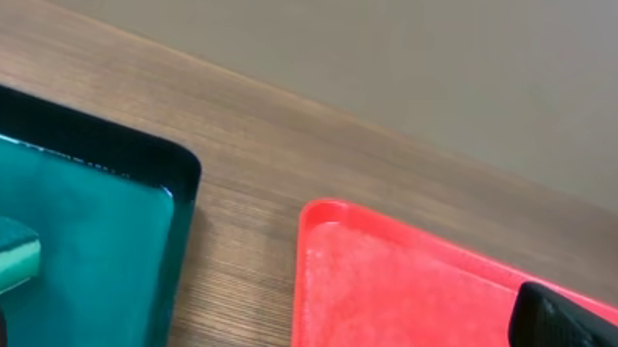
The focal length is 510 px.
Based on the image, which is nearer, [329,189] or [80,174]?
[80,174]

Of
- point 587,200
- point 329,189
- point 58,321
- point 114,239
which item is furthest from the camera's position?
point 587,200

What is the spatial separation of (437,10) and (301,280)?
37.3cm

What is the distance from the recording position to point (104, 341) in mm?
261

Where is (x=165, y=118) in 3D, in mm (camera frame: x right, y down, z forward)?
(-135, -52, 461)

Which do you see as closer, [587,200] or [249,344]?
[249,344]

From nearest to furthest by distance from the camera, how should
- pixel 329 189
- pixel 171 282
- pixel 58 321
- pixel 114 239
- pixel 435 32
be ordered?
pixel 58 321
pixel 171 282
pixel 114 239
pixel 329 189
pixel 435 32

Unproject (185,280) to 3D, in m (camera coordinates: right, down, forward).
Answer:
(-0.079, 0.068, 0.323)

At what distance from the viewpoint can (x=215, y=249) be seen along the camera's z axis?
35.6cm

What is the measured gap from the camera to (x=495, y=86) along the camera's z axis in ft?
2.085

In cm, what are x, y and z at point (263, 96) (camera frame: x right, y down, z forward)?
(-5.4, -9.1, 58.7)

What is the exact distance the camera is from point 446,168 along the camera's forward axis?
64.0 cm

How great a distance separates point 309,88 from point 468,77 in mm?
193

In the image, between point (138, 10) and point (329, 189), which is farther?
point (138, 10)

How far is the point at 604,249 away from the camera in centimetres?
63.9

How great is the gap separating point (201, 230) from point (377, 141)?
30.9cm

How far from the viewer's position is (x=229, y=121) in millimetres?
509

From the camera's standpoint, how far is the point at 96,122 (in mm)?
343

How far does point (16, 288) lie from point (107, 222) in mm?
74

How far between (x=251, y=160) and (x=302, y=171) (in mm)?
53

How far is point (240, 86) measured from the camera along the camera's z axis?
58.4 centimetres

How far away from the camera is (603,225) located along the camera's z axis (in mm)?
696

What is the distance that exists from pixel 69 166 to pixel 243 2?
12.01 inches
